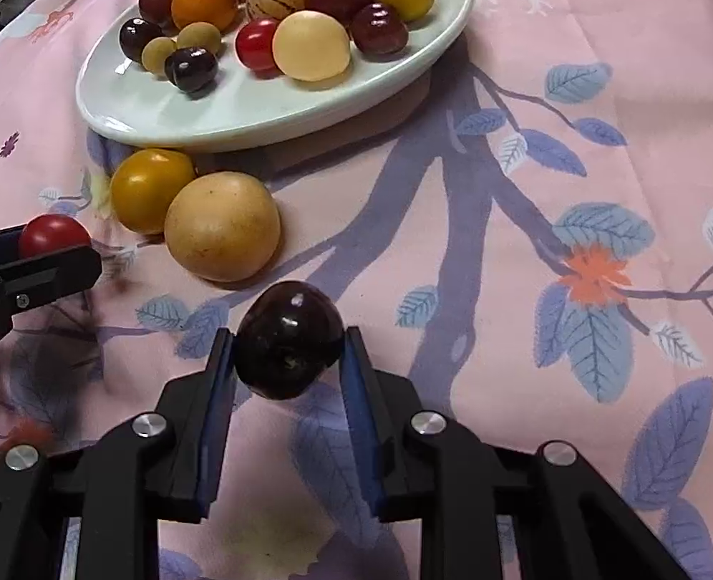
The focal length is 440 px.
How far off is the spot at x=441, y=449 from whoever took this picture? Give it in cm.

Around 7.5 cm

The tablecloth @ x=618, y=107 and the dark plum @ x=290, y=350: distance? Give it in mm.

Around 190 mm

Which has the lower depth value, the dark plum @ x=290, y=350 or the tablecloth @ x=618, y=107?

The dark plum

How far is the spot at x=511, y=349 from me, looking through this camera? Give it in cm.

Around 14.1 cm

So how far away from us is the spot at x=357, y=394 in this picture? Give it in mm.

Around 98 mm

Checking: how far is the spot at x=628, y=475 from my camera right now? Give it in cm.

Around 11.1 cm

